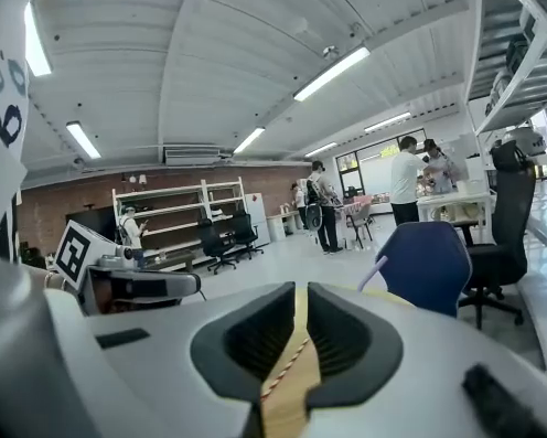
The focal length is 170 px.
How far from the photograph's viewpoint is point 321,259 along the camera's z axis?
2.828m

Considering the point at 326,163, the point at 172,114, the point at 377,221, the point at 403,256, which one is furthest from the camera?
the point at 326,163

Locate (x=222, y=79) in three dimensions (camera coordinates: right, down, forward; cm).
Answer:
(-79.7, -191.9, 187.2)

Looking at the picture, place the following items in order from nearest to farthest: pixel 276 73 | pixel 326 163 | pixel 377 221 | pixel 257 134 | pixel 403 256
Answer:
pixel 403 256, pixel 276 73, pixel 257 134, pixel 377 221, pixel 326 163

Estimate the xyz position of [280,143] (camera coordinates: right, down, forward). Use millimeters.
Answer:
(175, -2245, 4680)

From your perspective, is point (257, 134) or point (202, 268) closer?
point (257, 134)

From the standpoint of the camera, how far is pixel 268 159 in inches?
211.73

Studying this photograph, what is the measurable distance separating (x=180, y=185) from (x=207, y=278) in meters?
2.573

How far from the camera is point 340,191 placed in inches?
208.08

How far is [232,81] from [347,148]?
4.234m

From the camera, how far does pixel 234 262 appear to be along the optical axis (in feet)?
12.383

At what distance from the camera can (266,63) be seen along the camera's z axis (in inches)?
65.70

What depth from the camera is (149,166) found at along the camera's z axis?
3695 millimetres

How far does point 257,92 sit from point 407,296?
3116 millimetres

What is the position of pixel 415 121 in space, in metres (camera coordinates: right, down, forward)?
(4.046, -2.766, 3.258)

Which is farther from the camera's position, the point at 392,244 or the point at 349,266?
the point at 349,266

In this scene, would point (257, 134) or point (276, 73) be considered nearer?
point (276, 73)

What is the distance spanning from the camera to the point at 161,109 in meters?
1.950

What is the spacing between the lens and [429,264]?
55.8 centimetres

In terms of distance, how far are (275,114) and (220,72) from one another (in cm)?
134.9

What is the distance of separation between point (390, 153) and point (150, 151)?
21.896ft

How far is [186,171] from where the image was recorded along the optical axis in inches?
167.19

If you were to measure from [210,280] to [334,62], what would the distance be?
3.781 meters
